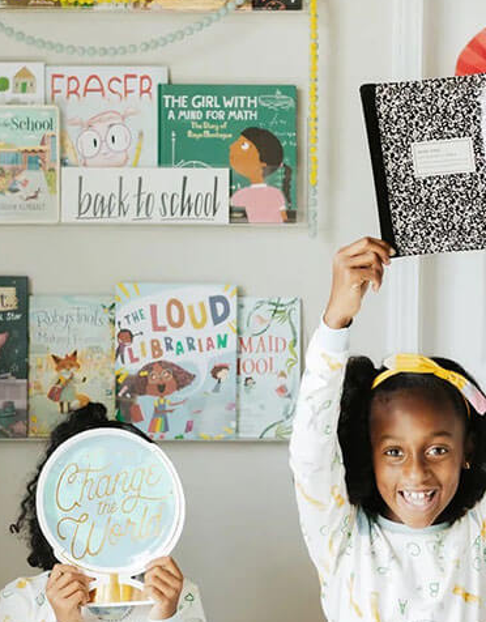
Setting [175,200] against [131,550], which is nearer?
[131,550]

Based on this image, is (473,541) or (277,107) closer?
(473,541)

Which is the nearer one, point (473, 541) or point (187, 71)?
point (473, 541)

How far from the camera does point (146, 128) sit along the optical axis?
2.62 m

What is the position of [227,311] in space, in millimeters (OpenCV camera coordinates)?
(-32, 2, 2649)

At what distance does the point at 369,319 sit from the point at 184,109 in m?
0.58

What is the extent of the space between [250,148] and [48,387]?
0.65 metres

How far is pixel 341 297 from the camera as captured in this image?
1.79 meters

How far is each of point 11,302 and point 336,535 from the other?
1.05 m

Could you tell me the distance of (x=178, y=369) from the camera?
2640 mm

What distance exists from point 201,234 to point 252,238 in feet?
0.35

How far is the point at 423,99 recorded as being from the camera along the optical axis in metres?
1.82

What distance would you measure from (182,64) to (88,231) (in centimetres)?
40

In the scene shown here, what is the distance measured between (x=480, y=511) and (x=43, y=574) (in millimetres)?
719

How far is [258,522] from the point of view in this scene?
2670 millimetres

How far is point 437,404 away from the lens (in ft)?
6.21

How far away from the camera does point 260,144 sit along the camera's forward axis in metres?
2.63

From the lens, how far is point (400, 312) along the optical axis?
2.67m

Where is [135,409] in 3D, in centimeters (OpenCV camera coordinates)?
(-23, 21, 263)

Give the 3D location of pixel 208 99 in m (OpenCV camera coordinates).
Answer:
(-0.07, -0.44, 2.63)

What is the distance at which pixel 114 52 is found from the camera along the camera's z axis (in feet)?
8.65
